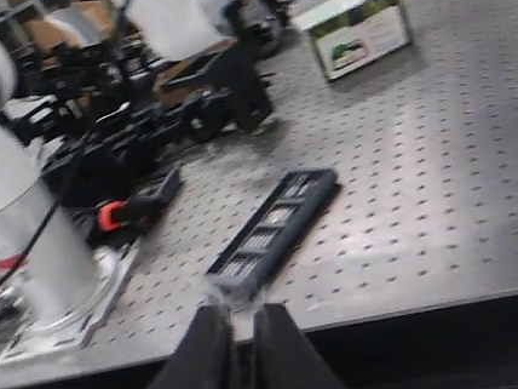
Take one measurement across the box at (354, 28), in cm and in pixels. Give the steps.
Real span ≈ 14.3 cm
Edge pixels: (314, 49), (401, 5)
Apparent span = √((401 - 314)² + (49 - 5)²) = 97 px
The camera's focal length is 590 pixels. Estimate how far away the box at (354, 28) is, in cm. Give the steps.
Depth = focal length · real span / apparent span = 590 · 14.3 / 97 = 87.0 cm
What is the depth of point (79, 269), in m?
0.68
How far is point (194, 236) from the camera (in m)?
0.72
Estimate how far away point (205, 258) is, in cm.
66.9
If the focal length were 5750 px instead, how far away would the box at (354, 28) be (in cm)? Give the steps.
Depth = focal length · real span / apparent span = 5750 · 14.3 / 97 = 847.7 cm
